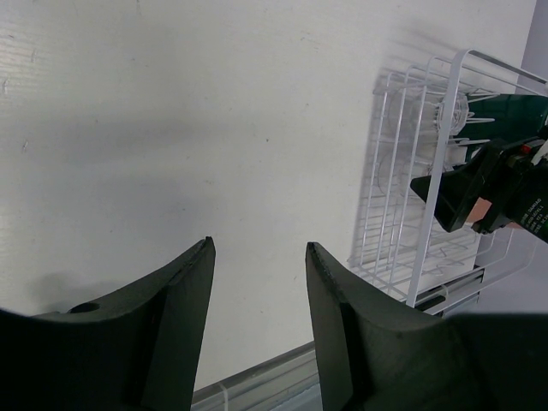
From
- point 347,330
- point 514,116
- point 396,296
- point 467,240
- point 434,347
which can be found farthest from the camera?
point 467,240

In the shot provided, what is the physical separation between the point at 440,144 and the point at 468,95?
0.740 feet

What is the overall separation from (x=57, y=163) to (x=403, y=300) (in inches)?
22.51

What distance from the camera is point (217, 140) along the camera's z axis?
31.5 centimetres

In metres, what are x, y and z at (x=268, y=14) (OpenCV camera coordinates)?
(-0.004, -0.183, 0.314)

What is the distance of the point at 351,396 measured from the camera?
0.225 feet

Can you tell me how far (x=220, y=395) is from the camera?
0.394 meters

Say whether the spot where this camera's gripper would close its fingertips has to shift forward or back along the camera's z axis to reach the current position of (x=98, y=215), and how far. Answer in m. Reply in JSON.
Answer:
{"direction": "forward", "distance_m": 0.120}

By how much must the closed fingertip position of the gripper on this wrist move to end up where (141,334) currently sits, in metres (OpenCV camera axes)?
(-0.022, 0.009, -0.079)

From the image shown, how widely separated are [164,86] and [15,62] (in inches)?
3.87

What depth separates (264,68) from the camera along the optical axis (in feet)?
1.068

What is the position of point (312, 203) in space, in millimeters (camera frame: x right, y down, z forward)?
(48, -5, 409)

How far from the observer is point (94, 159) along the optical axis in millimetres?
259

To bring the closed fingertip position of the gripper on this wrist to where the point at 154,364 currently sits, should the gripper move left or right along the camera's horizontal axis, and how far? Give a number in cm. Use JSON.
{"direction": "left", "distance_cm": 2.2}

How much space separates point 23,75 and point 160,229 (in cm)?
15.1

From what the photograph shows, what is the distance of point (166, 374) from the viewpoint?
8.7cm

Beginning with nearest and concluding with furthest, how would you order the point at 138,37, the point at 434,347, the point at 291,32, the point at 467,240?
the point at 434,347
the point at 138,37
the point at 291,32
the point at 467,240

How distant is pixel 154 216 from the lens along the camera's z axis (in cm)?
29.7

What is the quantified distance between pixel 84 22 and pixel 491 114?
1.650 feet

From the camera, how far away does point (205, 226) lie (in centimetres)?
33.1

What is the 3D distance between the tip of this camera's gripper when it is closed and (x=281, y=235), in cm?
24.4

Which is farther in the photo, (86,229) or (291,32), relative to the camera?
(291,32)

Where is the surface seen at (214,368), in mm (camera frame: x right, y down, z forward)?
(-67, 184, 382)

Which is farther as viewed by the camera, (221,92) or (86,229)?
(221,92)

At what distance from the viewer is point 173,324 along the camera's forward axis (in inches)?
3.60

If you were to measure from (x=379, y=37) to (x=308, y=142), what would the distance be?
0.539ft

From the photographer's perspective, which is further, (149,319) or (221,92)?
(221,92)
